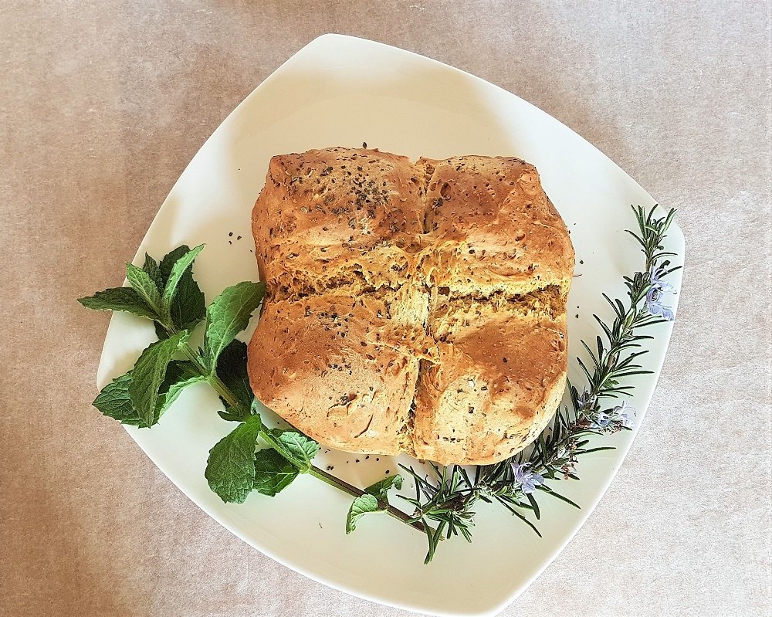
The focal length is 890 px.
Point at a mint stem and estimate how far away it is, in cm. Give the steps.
Location: (360, 493)
Endpoints: (309, 469), (425, 530)
Size in pixels = sqrt((425 - 309)^2 + (530 - 469)^2) = 131 px
Actual size: about 6.4 cm
Depth = focal length * actual size / size in pixels = 890 * 6.4 / 131 = 43.5 cm
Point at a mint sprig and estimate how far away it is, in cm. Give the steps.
Location: (211, 368)
Endpoints: (126, 269), (418, 528)
Size in pixels = sqrt((418 - 126)^2 + (528 - 269)^2) = 390 px
Actual size: about 18.4 cm
Depth = focal length * actual size / size in pixels = 890 * 18.4 / 390 = 42.0 cm
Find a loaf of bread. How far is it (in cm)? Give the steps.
Location: (411, 303)
Endpoints: (255, 203), (559, 400)
Size in pixels = sqrt((559 - 255)^2 + (400 - 203)^2) = 362 px
Actual size: about 16.1 cm
Depth = focal length * actual size / size in pixels = 890 * 16.1 / 362 = 39.6 cm
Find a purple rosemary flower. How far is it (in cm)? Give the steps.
Location: (658, 295)
Endpoints: (653, 266), (662, 318)
Size in pixels = sqrt((662 - 653)^2 + (318 - 266)^2) = 53 px
Actual size: about 2.5 cm
Depth = focal length * actual size / size in pixels = 890 * 2.5 / 53 = 42.0 cm
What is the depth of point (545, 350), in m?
0.395
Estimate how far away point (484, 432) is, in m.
0.394
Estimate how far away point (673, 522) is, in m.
0.491
